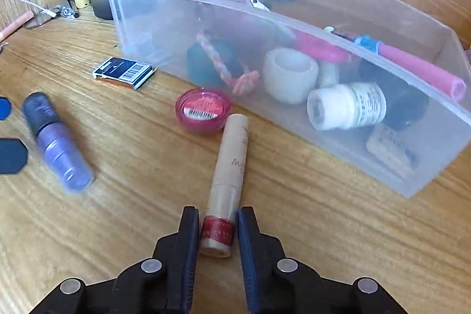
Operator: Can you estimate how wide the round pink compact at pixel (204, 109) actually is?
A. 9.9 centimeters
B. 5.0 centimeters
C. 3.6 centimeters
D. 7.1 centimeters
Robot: C
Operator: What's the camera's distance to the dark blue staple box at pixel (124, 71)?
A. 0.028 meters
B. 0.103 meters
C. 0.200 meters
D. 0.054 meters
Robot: C
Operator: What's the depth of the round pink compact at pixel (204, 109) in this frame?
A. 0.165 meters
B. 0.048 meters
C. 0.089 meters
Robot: A
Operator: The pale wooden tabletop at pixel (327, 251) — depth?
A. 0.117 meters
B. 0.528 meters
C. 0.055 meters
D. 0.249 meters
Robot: A
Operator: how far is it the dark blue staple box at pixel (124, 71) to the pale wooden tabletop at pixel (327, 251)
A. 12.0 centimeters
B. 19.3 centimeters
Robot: B
